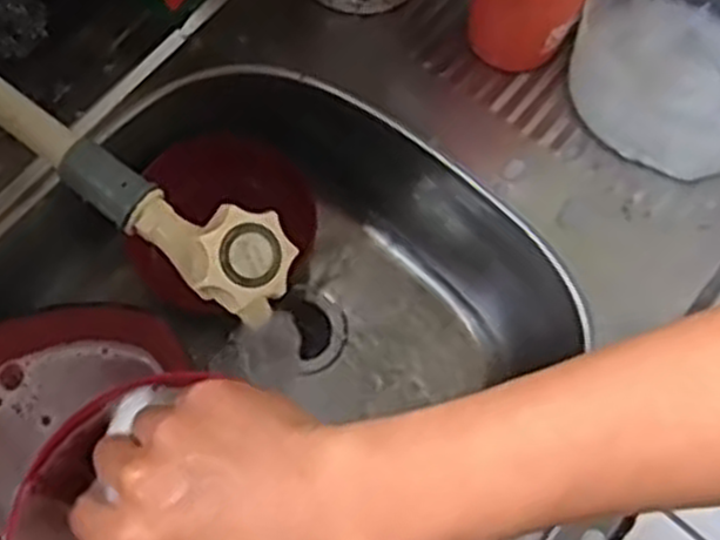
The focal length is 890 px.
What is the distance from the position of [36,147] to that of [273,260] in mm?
170

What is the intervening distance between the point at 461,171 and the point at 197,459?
35.4 cm

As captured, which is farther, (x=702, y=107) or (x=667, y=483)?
(x=702, y=107)

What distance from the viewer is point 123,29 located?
65.4cm

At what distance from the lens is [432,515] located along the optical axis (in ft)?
1.054

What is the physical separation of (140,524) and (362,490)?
8.4cm

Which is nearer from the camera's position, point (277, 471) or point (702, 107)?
point (277, 471)

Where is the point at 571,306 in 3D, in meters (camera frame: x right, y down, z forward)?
(0.136, 0.022, 0.621)

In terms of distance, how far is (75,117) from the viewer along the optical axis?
626mm

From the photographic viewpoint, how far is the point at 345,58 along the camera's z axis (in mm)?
656

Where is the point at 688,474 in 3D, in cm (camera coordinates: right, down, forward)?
(10.2, 6.3, 30.8)

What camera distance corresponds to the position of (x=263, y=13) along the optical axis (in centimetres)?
66.7

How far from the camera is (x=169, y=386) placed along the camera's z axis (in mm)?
402

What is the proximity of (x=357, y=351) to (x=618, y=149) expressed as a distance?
23.6cm

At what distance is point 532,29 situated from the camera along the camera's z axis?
1.967 feet

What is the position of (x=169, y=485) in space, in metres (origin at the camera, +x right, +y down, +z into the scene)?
(-0.072, 0.079, 0.334)

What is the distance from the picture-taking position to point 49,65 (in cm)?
63.1

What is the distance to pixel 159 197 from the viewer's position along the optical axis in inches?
18.82

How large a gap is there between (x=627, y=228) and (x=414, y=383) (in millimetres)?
188

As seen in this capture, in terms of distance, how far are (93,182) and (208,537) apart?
22.8 cm
